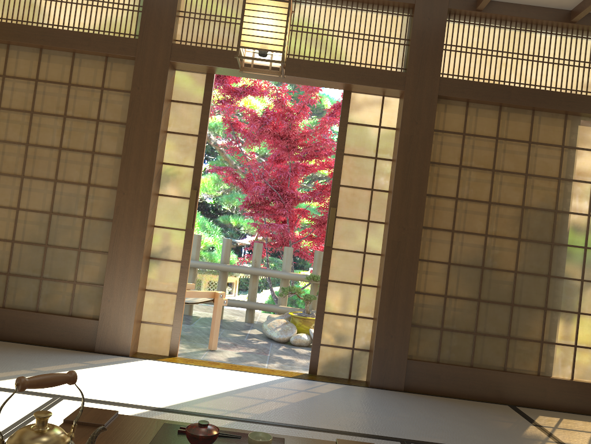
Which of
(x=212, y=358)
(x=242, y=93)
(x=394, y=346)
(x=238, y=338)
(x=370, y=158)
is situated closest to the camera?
(x=394, y=346)

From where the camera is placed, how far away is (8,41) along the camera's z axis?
3877mm

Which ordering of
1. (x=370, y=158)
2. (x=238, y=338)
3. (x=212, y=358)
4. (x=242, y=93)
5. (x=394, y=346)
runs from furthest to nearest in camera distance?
(x=242, y=93)
(x=238, y=338)
(x=212, y=358)
(x=370, y=158)
(x=394, y=346)

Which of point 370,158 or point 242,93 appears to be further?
point 242,93

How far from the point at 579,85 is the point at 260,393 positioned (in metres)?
3.30

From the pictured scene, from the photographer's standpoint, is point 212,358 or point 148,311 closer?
point 148,311

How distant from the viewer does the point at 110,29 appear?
396cm

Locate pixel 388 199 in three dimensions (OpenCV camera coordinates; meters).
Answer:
(0.72, -0.17, 3.95)

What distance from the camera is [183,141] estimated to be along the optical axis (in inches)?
159

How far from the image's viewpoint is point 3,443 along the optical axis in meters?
1.06

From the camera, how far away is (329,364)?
3.98 metres

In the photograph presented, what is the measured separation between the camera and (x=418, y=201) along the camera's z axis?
3824 millimetres

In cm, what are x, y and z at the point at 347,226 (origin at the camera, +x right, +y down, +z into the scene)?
(41, 3, 402)

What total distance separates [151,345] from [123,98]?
192cm

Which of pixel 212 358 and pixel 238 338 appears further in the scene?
pixel 238 338

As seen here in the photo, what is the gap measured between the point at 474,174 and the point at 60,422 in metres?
3.19

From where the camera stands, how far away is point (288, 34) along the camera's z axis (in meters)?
2.61

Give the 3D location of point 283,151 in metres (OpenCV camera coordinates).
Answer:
(-0.16, -0.91, 6.62)

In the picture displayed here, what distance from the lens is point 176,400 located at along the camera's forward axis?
2.95m

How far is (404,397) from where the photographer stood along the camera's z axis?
3603mm

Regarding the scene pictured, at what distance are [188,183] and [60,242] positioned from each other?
1.06m

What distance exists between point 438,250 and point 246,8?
2.34m

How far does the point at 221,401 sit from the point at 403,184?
199cm
